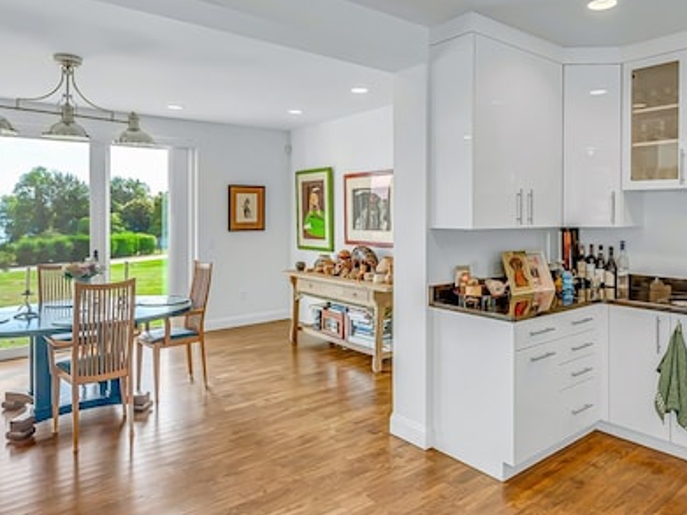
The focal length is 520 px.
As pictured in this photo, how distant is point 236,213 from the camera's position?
7.08 metres

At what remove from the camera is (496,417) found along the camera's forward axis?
2.89m

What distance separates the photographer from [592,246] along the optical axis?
148 inches

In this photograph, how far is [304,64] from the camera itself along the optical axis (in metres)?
4.03

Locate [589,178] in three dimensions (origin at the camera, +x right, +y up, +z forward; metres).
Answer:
(1.72, 0.55, 3.37)

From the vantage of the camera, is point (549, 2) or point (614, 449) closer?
point (549, 2)

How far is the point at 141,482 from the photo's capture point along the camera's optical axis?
3.15 metres

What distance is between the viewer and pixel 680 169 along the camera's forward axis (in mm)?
2987

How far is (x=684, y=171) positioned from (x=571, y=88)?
0.92 m

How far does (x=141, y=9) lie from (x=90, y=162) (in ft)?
13.4

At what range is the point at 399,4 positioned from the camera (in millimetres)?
2718

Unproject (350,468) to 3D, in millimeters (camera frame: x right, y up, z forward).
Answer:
(63, -1230, 3170)

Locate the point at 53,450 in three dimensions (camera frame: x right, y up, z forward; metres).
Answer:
(-1.80, -1.20, 3.64)

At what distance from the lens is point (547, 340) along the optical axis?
2.93m

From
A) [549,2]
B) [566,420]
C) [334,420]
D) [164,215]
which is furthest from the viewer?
[164,215]

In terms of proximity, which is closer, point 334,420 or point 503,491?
point 503,491

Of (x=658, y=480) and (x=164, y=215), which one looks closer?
(x=658, y=480)

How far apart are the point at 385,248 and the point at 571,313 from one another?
287 centimetres

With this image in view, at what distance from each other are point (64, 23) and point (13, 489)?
105 inches

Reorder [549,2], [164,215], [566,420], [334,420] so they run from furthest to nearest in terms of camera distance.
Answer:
[164,215] > [334,420] > [566,420] > [549,2]

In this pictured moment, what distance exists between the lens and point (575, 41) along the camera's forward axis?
3.20 m

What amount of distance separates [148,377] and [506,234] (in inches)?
138

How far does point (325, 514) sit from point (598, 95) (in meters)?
3.08
